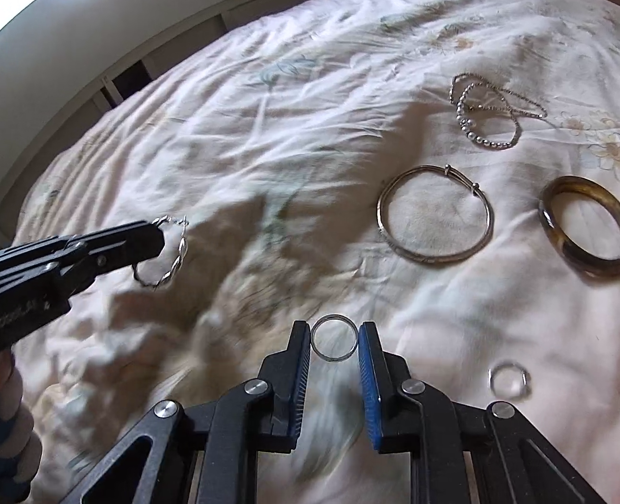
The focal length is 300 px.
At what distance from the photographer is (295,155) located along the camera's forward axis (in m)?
0.189

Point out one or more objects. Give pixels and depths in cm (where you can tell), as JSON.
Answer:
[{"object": "fine chain", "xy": [490, 119]}, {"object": "thick brown bangle", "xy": [589, 227]}, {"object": "small plain ring", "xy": [334, 338]}, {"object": "bedspread", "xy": [279, 143], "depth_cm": 21.0}, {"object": "thin silver bangle", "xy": [435, 216]}]

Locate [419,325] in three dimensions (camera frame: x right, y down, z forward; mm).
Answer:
(52, 35, 132)

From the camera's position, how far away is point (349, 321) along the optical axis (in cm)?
14.4

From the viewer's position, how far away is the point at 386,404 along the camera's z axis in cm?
7.1

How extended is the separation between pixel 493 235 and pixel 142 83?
1441 millimetres

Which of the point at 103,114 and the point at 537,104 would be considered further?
the point at 103,114

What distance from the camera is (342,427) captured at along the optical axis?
116 mm

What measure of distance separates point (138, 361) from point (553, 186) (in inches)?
10.88

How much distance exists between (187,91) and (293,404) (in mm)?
435

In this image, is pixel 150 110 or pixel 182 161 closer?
pixel 182 161

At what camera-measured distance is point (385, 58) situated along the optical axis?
27.5 cm

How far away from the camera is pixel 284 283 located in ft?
0.526

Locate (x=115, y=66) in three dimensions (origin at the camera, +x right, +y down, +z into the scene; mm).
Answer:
(-835, -768, 862)

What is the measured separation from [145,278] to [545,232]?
0.784ft

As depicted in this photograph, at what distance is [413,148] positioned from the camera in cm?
18.5

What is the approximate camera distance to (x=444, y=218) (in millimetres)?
158

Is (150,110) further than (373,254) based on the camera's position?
Yes
